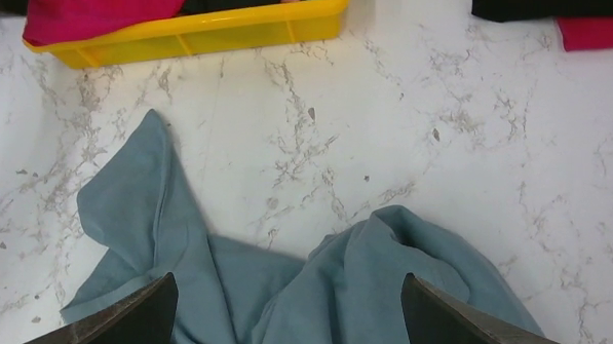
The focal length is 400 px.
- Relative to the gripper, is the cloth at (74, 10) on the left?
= yes
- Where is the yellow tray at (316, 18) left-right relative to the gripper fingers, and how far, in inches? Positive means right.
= 1.1
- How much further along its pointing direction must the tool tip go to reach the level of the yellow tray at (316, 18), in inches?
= 13.7
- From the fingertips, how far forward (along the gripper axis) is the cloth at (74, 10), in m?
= 0.375
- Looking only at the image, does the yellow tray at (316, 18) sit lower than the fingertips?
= no
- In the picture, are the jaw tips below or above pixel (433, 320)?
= above
